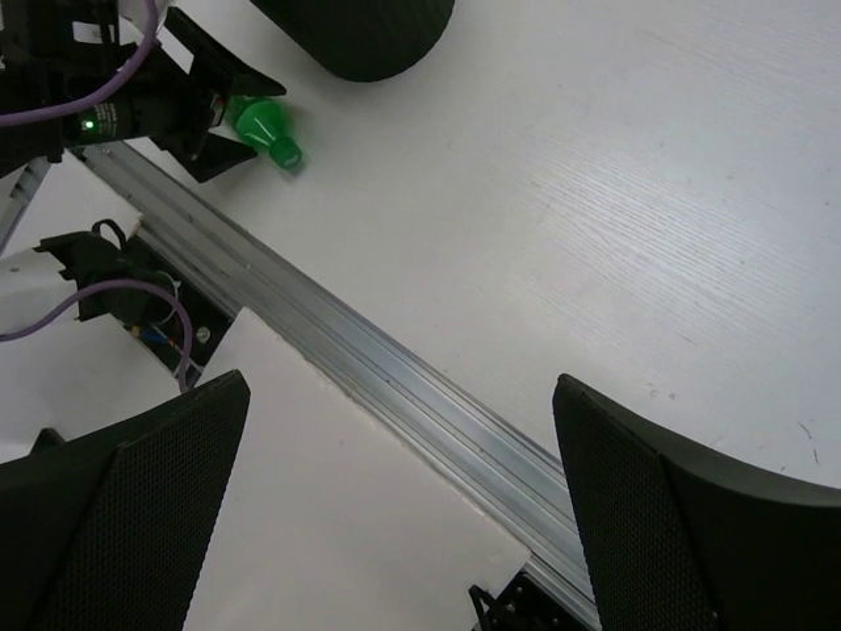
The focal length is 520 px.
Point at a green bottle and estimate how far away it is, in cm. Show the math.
Position in the image: (263, 125)
Edges: (254, 148), (281, 107)
Size in the image = sqrt((281 - 254)**2 + (148 - 107)**2) = 49 px
Actual size ~ 5.6 cm
Distance from the camera = focal length * actual size / size in the image = 520 * 5.6 / 49 = 59.4 cm
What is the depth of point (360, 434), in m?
0.542
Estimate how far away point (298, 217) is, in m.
0.593
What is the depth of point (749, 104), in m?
0.451
